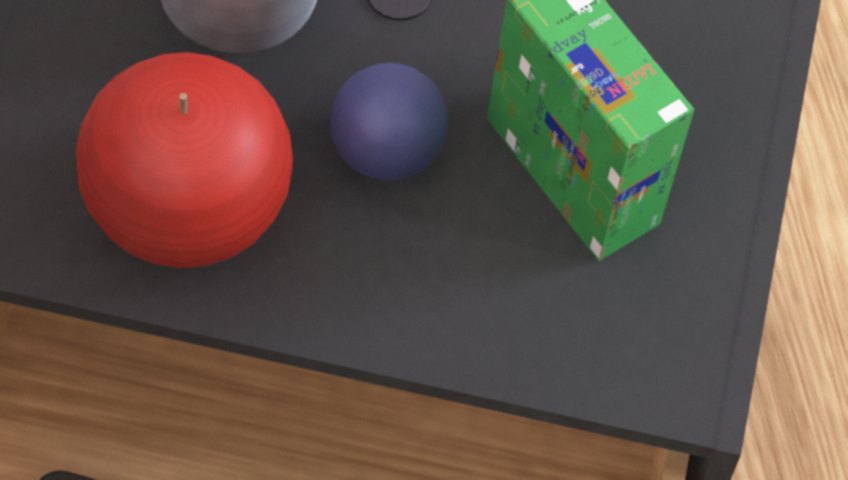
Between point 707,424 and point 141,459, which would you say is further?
point 141,459

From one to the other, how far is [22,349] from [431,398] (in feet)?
0.526

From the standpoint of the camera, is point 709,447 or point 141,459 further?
point 141,459

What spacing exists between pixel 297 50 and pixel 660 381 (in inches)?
7.32

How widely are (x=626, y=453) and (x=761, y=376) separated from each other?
16.2cm

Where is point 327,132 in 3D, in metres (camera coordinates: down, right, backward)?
(-0.040, -0.035, -1.061)

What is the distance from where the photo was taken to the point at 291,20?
1062 mm

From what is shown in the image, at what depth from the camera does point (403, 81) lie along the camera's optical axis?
102.4 centimetres

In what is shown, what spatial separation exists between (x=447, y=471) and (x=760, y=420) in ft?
0.652

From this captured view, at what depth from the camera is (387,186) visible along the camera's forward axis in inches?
41.42

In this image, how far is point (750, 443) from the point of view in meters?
1.248

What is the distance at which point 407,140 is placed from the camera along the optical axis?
1021 mm

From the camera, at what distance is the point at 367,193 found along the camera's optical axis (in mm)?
1050

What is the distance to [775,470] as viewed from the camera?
1.243 metres

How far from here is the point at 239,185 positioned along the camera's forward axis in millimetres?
983

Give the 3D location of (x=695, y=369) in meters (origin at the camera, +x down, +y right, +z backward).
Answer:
(0.046, 0.097, -1.027)

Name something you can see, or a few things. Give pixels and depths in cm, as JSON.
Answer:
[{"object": "box", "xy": [588, 117], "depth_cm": 98.4}]

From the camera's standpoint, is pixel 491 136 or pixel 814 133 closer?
pixel 491 136
